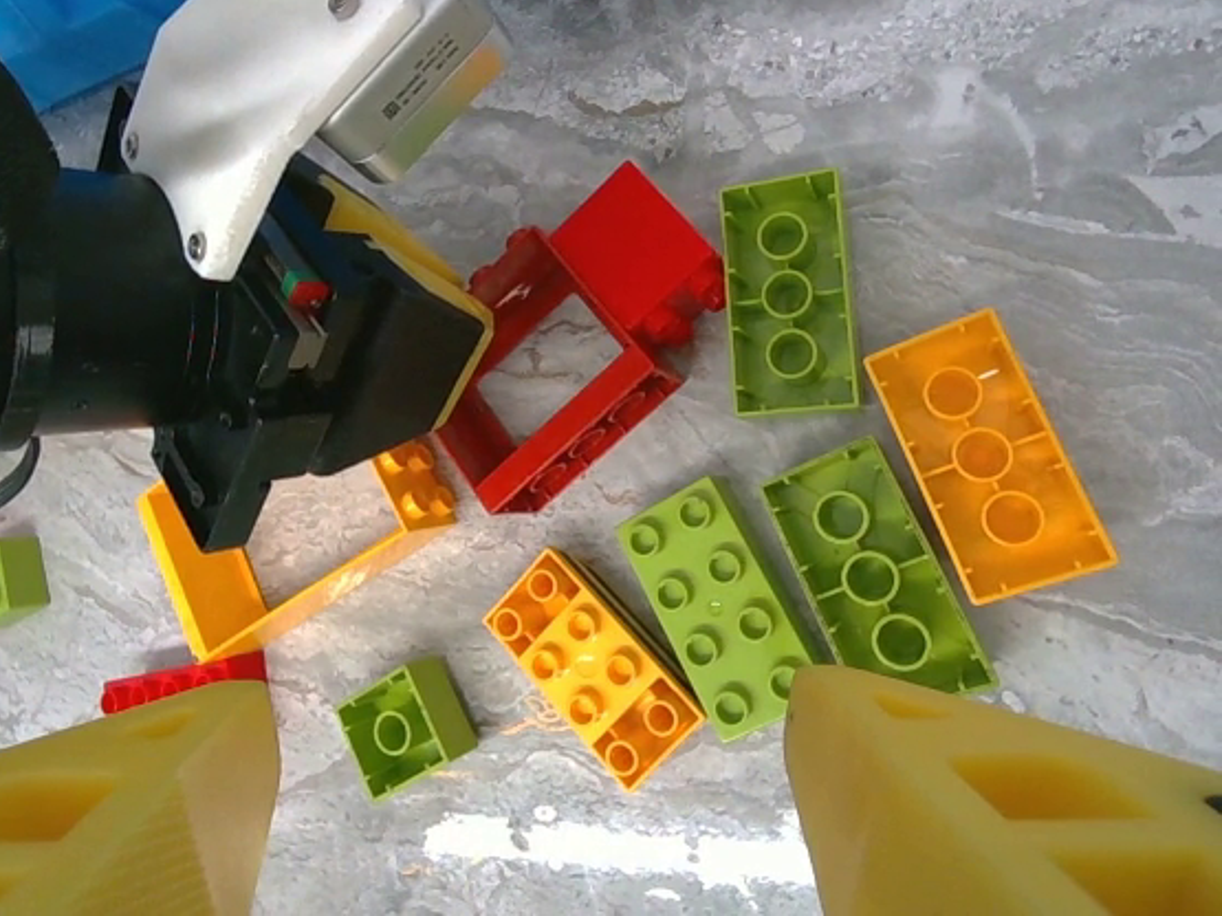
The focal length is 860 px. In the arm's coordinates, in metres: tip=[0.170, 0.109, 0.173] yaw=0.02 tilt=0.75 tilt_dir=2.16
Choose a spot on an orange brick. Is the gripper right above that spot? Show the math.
Orange brick: pixel (989, 463)
Spot straight below the gripper: (781, 605)
Offset right in the image ≈ 0.051 m
Offset up in the image ≈ 0.034 m
Image right, in the arm's axes = (cos(yaw), sin(yaw)) = (cos(0.02), sin(0.02)) = (1.000, 0.020)
Image up, in the arm's axes = (-sin(yaw), cos(yaw)) = (-0.020, 1.000)
Move = offset right × image right + offset up × image up = 0.051 × (1.000, 0.020) + 0.034 × (-0.020, 1.000) = (0.050, 0.035) m
Target = tip + move = (0.170, 0.109) + (0.050, 0.035) = (0.220, 0.144) m
Distance to move = √(0.050² + 0.035²) = 0.061 m
Lined up (within 0.02 m)? 0.061 ≥ 0.02, so no
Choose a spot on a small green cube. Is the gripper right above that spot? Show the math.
Small green cube: pixel (408, 727)
Spot straight below the gripper: (781, 605)
Offset right in the image ≈ -0.113 m
Offset up in the image ≈ -0.038 m
Image right, in the arm's axes = (cos(yaw), sin(yaw)) = (cos(0.02), sin(0.02)) = (1.000, 0.020)
Image up, in the arm's axes = (-sin(yaw), cos(yaw)) = (-0.020, 1.000)
Move = offset right × image right + offset up × image up = -0.113 × (1.000, 0.020) + (-0.038) × (-0.020, 1.000) = (-0.112, -0.040) m
Target = tip + move = (0.170, 0.109) + (-0.112, -0.040) = (0.058, 0.069) m
Distance to move = √((-0.112)² + (-0.040)²) = 0.119 m
Lined up (within 0.02 m)? 0.119 ≥ 0.02, so no
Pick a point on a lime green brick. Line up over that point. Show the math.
Lime green brick: pixel (1, 584)
Spot straight below the gripper: (781, 605)
Offset right in the image ≈ -0.316 m
Offset up in the image ≈ 0.003 m
Image right, in the arm's axes = (cos(yaw), sin(yaw)) = (cos(0.02), sin(0.02)) = (1.000, 0.020)
Image up, in the arm's axes = (-sin(yaw), cos(yaw)) = (-0.020, 1.000)
Move = offset right × image right + offset up × image up = -0.316 × (1.000, 0.020) + 0.003 × (-0.020, 1.000) = (-0.316, -0.003) m
Target = tip + move = (0.170, 0.109) + (-0.316, -0.003) = (-0.146, 0.106) m
Distance to move = √((-0.316)² + (-0.003)²) = 0.316 m
Lined up to begin with (within 0.02 m)? 0.316 ≥ 0.02, so no
